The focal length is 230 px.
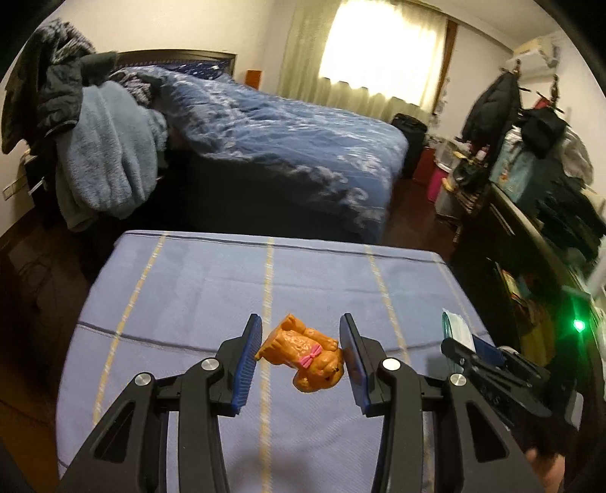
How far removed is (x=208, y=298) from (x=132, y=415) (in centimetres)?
20.4

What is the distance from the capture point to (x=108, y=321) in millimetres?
185

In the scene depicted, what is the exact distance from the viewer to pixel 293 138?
55.5cm

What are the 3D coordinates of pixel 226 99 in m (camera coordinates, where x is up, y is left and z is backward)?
(0.525, 0.238, -0.599)

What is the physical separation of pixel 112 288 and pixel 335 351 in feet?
0.89

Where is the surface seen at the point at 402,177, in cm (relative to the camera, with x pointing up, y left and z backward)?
(99.5, -123.5, -246.5)

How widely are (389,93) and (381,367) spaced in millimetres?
3185

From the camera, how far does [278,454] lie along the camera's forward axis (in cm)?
14.1

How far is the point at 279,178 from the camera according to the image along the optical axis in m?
0.50

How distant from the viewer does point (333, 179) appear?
0.48m

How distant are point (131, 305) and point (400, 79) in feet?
10.63

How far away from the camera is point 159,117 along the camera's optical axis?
48.3cm

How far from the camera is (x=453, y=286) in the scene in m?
0.35

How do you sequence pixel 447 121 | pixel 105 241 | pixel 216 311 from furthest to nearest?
pixel 447 121 → pixel 105 241 → pixel 216 311

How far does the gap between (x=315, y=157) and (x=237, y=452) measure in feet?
1.78

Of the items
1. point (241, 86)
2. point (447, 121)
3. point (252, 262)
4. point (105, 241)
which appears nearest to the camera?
point (252, 262)

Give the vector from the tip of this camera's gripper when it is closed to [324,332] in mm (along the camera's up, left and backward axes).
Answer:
(-43, -28, -112)

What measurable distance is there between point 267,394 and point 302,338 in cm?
12.2

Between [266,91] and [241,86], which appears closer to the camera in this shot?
[241,86]

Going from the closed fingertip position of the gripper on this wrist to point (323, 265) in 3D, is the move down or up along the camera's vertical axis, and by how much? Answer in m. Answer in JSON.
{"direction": "up", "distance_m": 0.028}

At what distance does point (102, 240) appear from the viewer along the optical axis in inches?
18.23

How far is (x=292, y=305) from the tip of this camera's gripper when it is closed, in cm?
13.2

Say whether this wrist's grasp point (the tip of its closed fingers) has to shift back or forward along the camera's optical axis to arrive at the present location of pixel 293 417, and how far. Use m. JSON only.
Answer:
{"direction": "forward", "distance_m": 0.039}

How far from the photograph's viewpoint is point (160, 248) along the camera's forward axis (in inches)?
11.11

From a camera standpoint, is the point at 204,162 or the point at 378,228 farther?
the point at 204,162

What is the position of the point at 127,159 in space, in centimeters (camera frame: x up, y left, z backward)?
(24.0, 40.7, -40.1)

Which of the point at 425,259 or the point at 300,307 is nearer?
the point at 300,307
